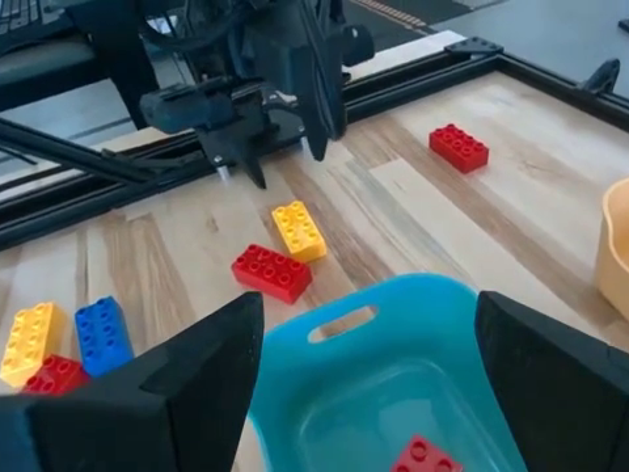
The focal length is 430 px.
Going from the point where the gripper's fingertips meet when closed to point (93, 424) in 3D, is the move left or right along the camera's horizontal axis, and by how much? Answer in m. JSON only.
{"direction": "left", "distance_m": 0.038}

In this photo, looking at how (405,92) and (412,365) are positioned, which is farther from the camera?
(405,92)

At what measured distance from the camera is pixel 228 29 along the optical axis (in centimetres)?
29.6

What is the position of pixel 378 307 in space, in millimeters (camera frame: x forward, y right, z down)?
(267, 40, 45)

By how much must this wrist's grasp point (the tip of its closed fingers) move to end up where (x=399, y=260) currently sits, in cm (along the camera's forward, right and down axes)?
(26.5, 6.0, 0.3)

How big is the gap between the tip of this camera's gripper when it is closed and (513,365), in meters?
0.035

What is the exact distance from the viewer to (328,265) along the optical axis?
38.2cm

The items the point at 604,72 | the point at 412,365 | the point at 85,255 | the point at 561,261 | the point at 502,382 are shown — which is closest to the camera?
the point at 502,382

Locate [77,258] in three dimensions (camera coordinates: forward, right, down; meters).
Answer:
(0.444, -0.242, 0.024)

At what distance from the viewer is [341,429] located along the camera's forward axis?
0.272 m

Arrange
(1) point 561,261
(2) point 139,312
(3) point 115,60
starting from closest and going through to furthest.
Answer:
(1) point 561,261 < (2) point 139,312 < (3) point 115,60

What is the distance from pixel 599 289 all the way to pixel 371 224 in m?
0.196

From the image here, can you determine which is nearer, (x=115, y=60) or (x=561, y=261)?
(x=561, y=261)

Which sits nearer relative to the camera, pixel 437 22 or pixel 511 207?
pixel 511 207

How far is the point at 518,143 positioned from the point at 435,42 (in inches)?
11.35

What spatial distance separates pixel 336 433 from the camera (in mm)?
271

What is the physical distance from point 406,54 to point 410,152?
249mm

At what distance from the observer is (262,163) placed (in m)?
0.518

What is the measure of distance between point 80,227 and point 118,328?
190mm

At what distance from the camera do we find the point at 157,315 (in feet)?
1.224

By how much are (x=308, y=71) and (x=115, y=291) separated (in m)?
0.271

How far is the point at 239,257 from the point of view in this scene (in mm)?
376

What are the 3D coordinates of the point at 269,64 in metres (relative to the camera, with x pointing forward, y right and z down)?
(0.287, -0.030, -0.115)

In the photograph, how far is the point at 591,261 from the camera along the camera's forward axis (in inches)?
13.30

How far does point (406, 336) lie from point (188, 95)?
225mm

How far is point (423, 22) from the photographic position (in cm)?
296.7

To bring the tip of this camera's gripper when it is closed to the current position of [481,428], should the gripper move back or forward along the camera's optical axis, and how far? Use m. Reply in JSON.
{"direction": "forward", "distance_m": 0.148}
